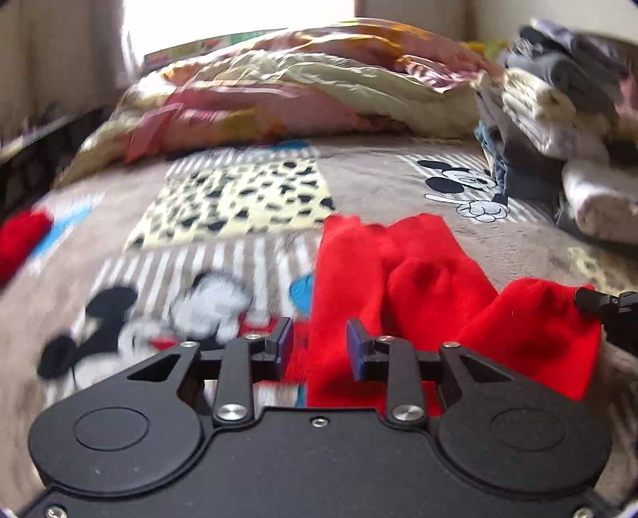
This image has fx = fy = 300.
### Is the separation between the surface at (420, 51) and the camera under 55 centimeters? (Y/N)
N.

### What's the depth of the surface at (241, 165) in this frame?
55.8 centimeters.

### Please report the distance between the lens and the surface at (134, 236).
36.7 centimeters.

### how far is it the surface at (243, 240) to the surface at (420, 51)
85.7 centimeters.

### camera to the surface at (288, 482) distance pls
4.1 centimeters.

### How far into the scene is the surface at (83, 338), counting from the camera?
21.8 centimeters.

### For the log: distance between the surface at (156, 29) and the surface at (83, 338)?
179.5 centimeters.

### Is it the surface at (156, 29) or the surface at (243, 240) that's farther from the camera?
The surface at (156, 29).

